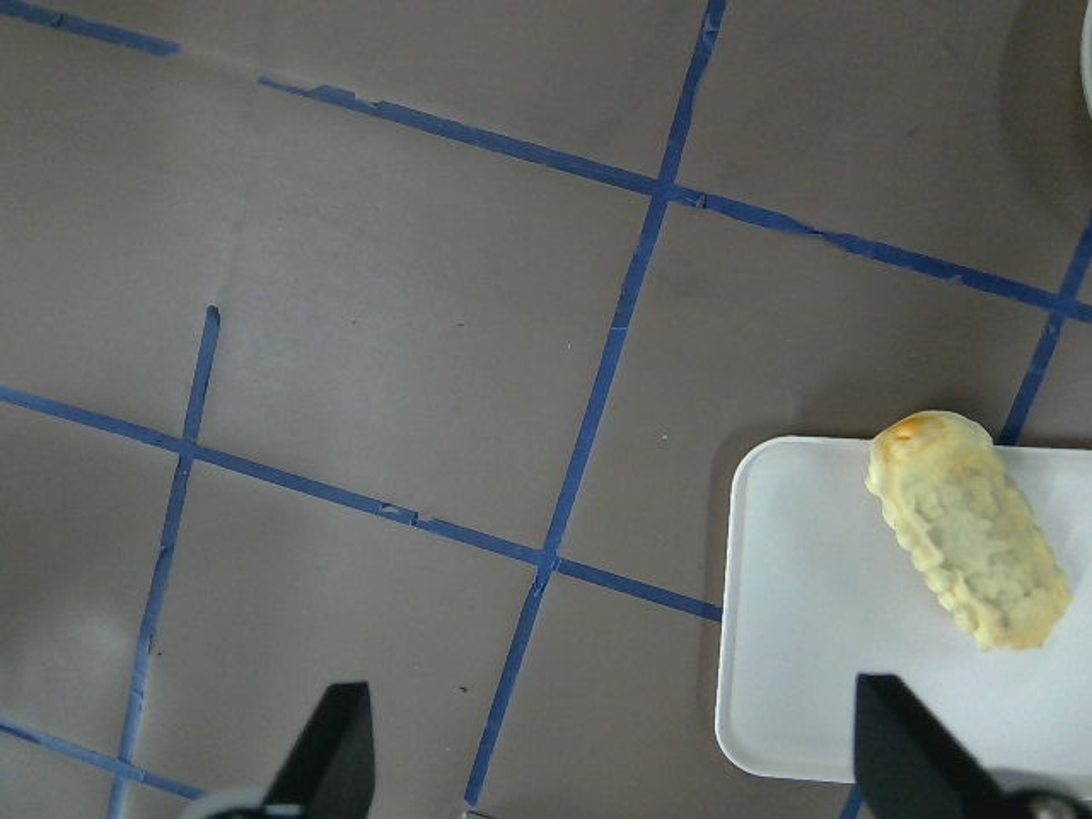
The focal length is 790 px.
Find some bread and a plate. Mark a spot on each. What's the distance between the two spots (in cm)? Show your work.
Bread: at (958, 512), depth ≈ 42.4 cm
Plate: at (828, 604), depth ≈ 48.8 cm
Offset across the image ≈ 8.0 cm
Depth offset = 48.8 - 42.4 = 6.4 cm
Straight-line distance = √(offset across the image² + depth offset²) = √(8.0² + 6.4²) = 10.2 cm
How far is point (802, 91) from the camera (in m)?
0.443
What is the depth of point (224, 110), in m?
0.475
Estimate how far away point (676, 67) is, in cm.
44.7
